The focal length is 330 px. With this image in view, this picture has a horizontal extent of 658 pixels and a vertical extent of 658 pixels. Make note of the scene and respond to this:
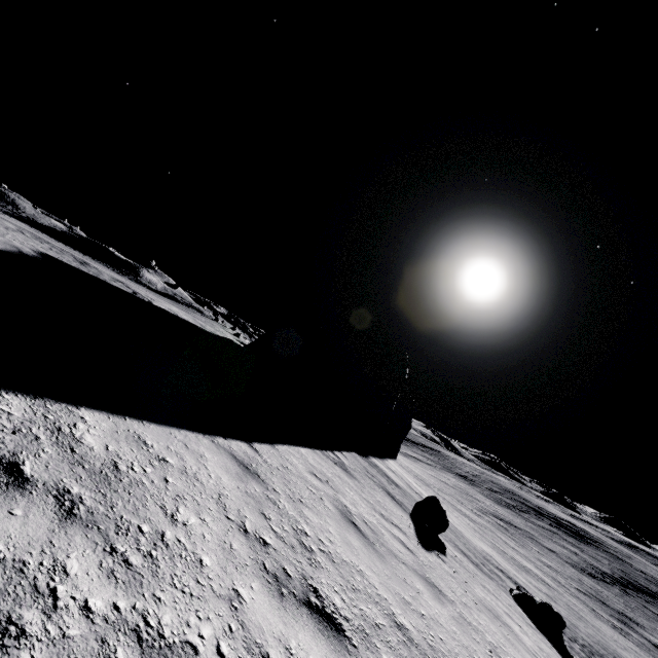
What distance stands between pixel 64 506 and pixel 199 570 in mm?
1055

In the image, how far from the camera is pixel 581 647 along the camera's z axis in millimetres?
13008

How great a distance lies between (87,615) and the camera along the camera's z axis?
1672 mm

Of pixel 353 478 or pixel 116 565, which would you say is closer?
pixel 116 565

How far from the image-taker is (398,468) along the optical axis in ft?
79.6

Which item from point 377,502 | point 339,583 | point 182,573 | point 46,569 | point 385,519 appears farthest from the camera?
point 377,502

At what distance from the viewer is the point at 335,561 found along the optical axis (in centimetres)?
420

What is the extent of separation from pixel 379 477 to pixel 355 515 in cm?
745

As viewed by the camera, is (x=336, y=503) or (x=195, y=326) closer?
(x=336, y=503)

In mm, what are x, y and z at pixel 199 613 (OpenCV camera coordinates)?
(-842, 1855, 2146)

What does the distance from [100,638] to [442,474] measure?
58.4m

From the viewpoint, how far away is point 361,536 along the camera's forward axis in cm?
573

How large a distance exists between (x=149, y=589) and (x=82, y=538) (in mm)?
519

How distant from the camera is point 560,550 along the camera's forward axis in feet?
121

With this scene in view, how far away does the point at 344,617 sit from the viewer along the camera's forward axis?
3.27m

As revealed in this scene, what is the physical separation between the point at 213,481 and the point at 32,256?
25.5ft

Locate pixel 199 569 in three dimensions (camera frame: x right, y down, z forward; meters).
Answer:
(-0.97, 1.81, 2.48)

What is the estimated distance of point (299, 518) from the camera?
460 centimetres

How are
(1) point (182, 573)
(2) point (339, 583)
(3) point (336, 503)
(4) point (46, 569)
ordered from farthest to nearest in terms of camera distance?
1. (3) point (336, 503)
2. (2) point (339, 583)
3. (1) point (182, 573)
4. (4) point (46, 569)

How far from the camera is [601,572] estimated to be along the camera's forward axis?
3641 centimetres

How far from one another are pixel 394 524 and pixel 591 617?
74.2ft

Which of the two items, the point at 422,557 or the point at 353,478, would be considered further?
the point at 353,478

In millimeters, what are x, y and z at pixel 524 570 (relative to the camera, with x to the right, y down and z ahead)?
(12260, 15091, 20594)
